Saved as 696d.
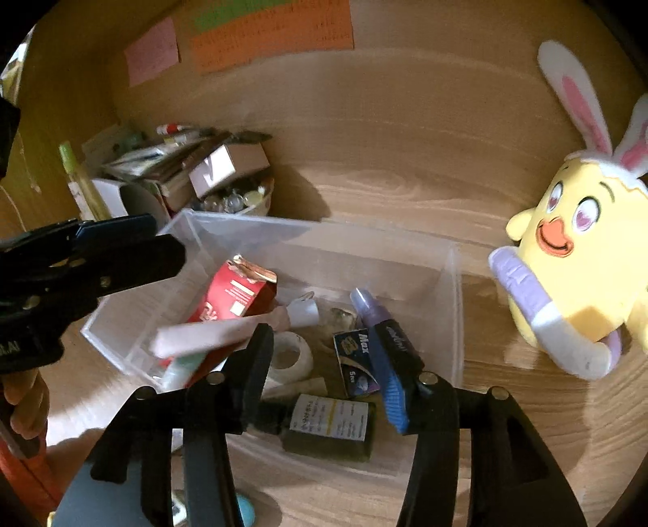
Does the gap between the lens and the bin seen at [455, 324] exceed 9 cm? yes
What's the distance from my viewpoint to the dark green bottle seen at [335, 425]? 11.8 cm, roughly.
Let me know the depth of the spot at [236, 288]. Estimated at 21.2 cm.
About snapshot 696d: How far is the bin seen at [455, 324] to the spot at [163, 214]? 33.4 cm or so.
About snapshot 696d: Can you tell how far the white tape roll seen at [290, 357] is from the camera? It's 17.3 cm away.
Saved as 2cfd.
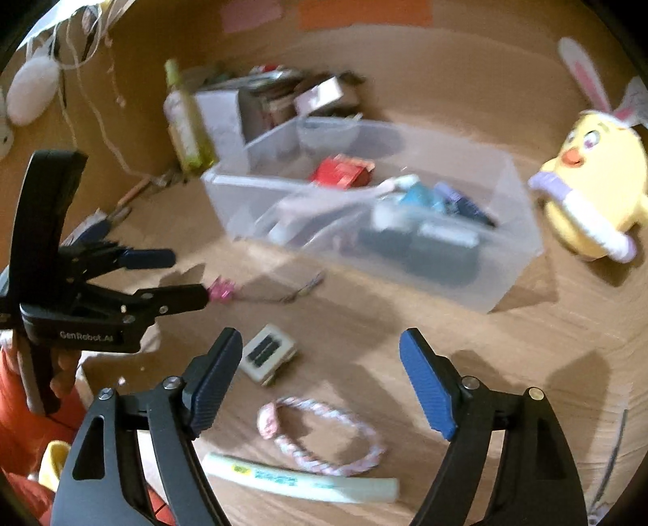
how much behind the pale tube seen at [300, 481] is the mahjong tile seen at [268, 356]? The mahjong tile seen at [268, 356] sits 5.1 cm further back.
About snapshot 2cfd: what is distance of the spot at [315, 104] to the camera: About 29.6 cm.
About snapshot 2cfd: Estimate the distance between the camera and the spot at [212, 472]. Its depth is about 9.7 cm.
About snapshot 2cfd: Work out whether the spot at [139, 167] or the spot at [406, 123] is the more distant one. The spot at [139, 167] is deeper.
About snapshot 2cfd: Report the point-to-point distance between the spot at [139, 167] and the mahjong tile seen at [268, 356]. My estimate is 47.1 cm.
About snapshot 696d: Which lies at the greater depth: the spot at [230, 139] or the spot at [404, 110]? It's the spot at [230, 139].
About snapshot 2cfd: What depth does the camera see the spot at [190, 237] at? 26.2 cm, roughly.
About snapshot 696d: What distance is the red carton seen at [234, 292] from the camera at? It's 21.1 cm away.
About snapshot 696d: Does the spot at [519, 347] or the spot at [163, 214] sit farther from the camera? The spot at [163, 214] is farther.
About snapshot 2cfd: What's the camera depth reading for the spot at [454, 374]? 7.5 cm from the camera.
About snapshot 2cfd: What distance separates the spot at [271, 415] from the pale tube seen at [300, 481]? Roughly 4.2 cm in a straight line.
